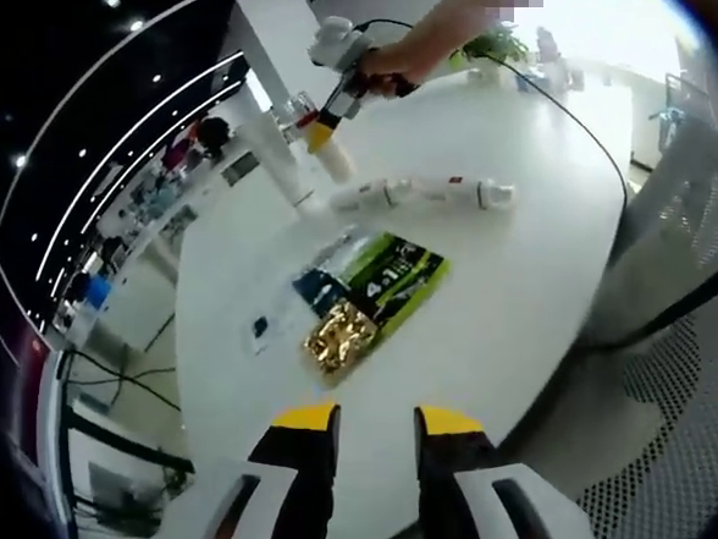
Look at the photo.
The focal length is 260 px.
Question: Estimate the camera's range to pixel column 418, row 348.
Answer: 7.3 inches

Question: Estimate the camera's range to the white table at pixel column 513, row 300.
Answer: 6.9 inches

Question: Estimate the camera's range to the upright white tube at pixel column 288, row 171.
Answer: 13.6 inches

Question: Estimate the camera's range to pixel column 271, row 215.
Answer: 19.4 inches

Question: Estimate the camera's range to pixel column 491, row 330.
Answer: 6.6 inches

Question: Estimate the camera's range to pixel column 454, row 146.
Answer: 15.6 inches

